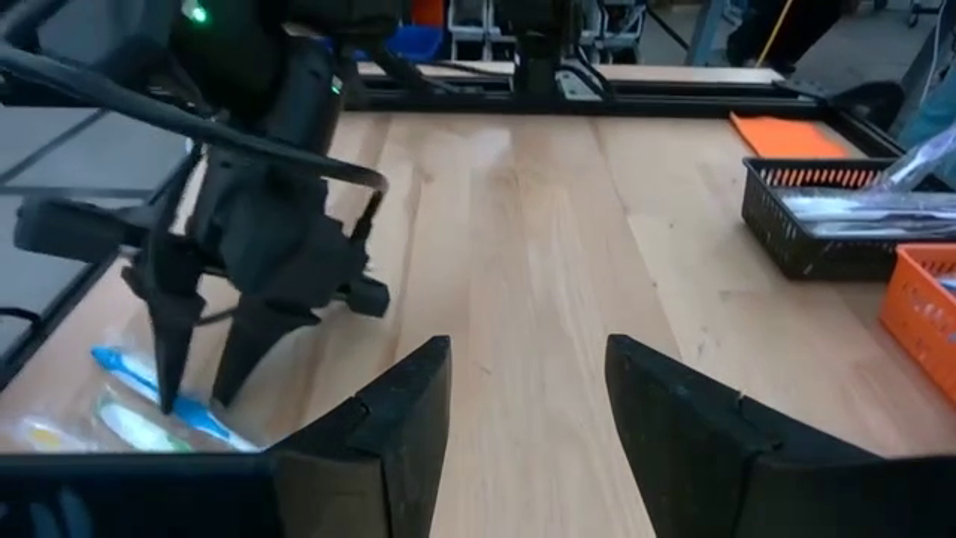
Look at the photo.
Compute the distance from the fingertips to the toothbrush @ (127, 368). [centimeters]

30.1 cm

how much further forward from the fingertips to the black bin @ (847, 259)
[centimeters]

23.9 cm

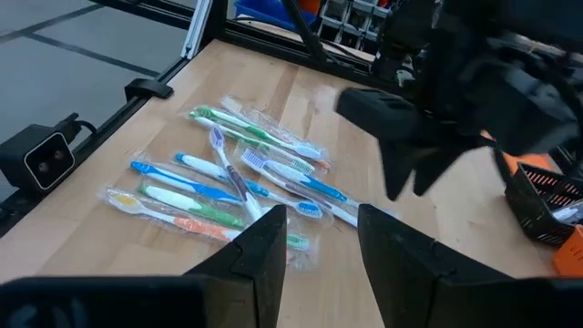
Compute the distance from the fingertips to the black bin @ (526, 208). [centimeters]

42.3 cm

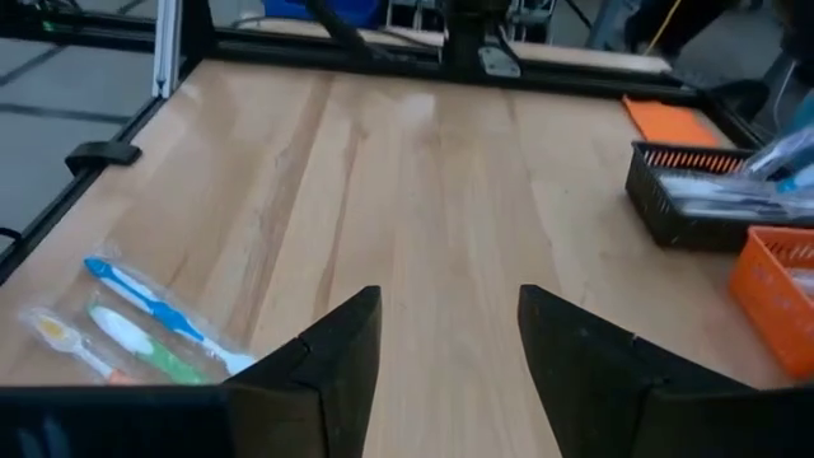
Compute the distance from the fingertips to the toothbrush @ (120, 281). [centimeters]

29.2 cm

